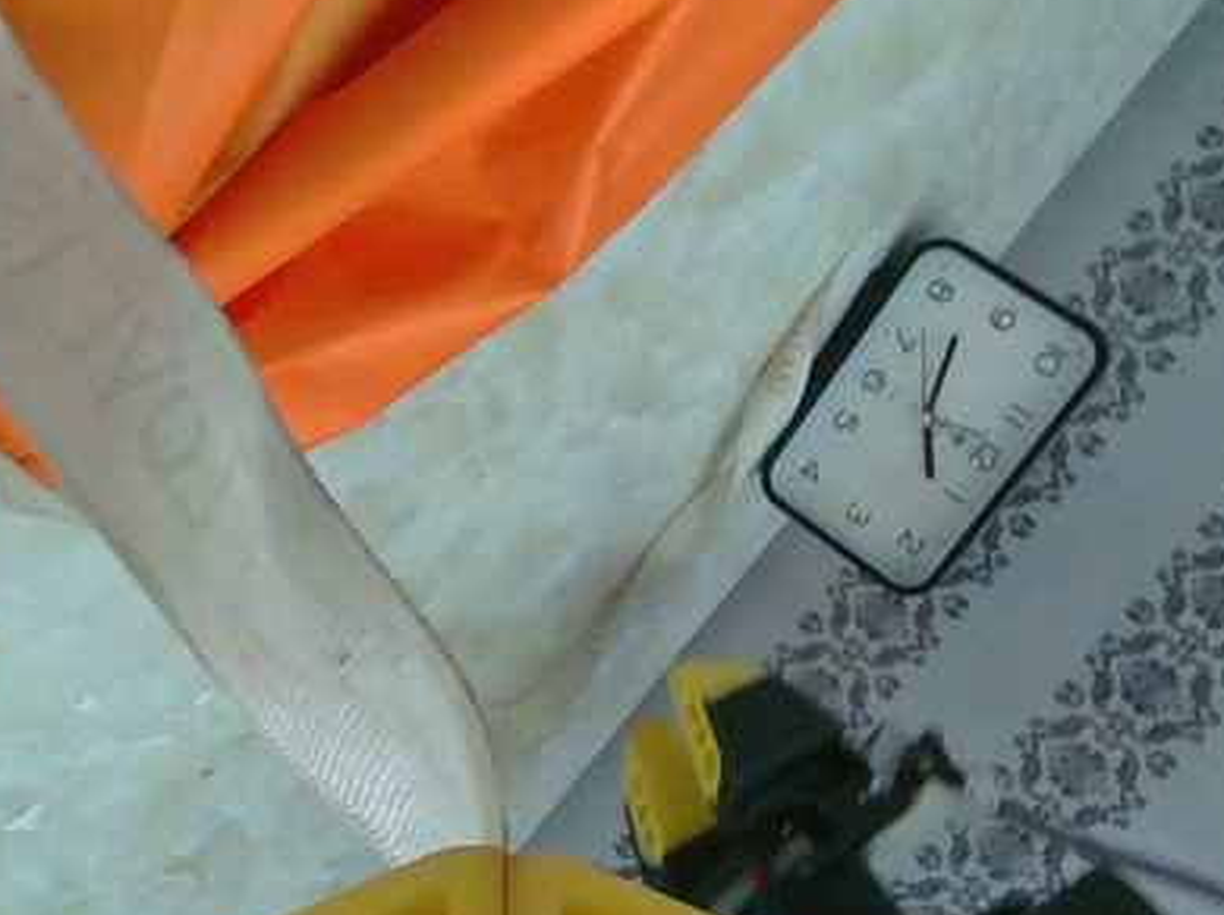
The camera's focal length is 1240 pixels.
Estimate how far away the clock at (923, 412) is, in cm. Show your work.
True size ~ 14.6 cm
Endpoints: (828, 543), (1022, 280)
Apparent size = sqrt((1022 - 828)**2 + (543 - 280)**2) = 327 px
Depth = focal length * true size / apparent size = 1240 * 14.6 / 327 = 55.4 cm
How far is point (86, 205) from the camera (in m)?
0.12
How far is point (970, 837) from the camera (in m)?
0.69
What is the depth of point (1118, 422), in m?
0.70
